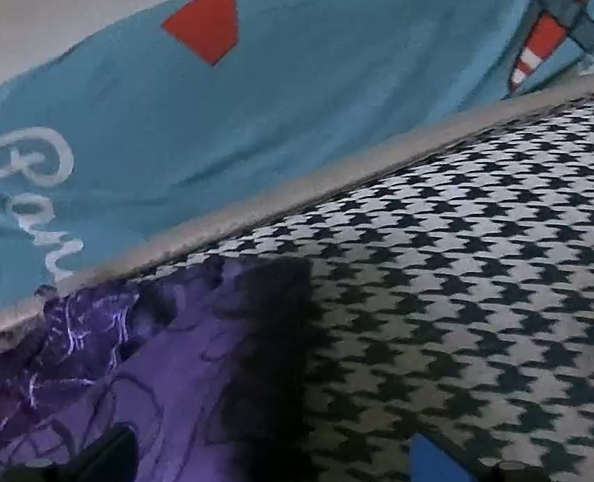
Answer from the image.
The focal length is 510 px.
What's the z-distance of the spot at pixel (480, 414) from the camera? In mm, please.

roughly 196 millimetres

what is distance of the spot at pixel (374, 291) to the camera
In mm, please.

roughly 274 millimetres

How far is the spot at pixel (425, 109) located from the spot at pixel (584, 72)? In mm, please.

roughly 168 millimetres

What's the camera's distance to the spot at pixel (247, 352)? In mm, please.

roughly 213 millimetres

Which has more distance from the camera: the spot at pixel (498, 248) or the spot at pixel (584, 72)?

the spot at pixel (584, 72)

Guess how far the spot at pixel (425, 109) is from the lens. In mm, please.

roughly 395 millimetres

